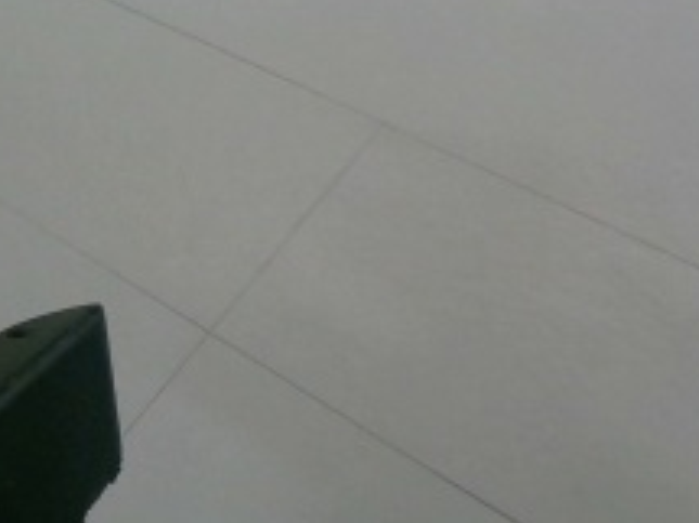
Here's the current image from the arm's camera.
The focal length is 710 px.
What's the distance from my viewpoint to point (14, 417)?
0.070 meters.
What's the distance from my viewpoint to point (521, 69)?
0.251 meters.
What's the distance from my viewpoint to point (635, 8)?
0.262 meters.
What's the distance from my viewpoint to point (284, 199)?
0.232 meters.
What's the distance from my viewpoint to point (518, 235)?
0.216 meters.
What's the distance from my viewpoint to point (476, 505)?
0.177 meters.
